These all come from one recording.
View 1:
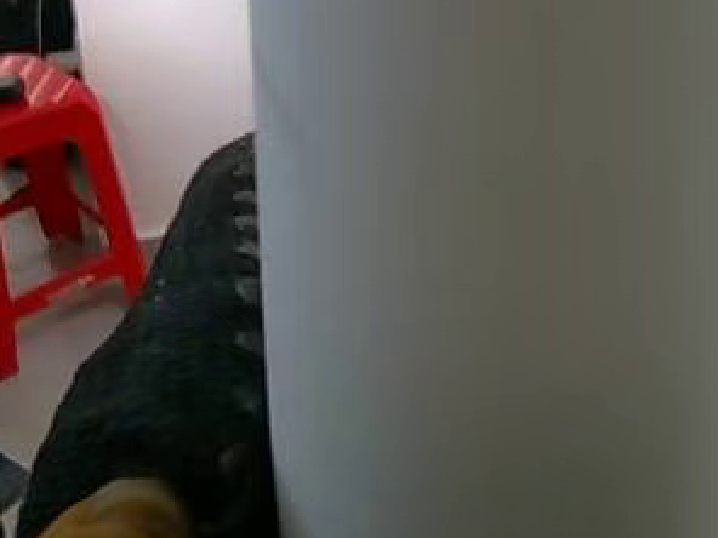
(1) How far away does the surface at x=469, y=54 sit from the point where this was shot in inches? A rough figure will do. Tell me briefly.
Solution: The depth at the surface at x=469, y=54 is 2in.
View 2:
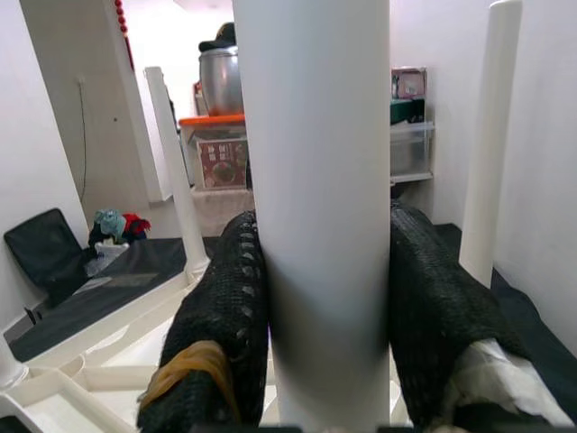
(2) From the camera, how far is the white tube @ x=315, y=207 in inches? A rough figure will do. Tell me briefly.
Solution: Measured from the camera, the white tube @ x=315, y=207 is 3in away.
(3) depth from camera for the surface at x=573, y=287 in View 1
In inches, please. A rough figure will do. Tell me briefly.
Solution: The surface at x=573, y=287 in View 1 sits 2in from the camera.
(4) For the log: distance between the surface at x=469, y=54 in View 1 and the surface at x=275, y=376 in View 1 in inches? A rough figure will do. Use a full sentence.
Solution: Between the surface at x=469, y=54 in View 1 and the surface at x=275, y=376 in View 1, the distance is 1in.
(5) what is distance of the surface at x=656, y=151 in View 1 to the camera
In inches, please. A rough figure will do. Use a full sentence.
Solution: The surface at x=656, y=151 in View 1 has a depth from the camera of 2in.
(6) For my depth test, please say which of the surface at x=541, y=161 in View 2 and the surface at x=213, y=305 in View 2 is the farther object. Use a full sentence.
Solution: Of the two, the surface at x=541, y=161 in View 2 and the surface at x=213, y=305 in View 2, the farther is the surface at x=541, y=161 in View 2.
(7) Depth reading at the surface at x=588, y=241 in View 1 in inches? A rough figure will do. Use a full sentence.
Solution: Relative to the camera, the surface at x=588, y=241 in View 1 sits at a depth of 2in.
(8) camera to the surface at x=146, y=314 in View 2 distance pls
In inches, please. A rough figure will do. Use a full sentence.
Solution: The photo places the surface at x=146, y=314 in View 2 at a depth of 23in.
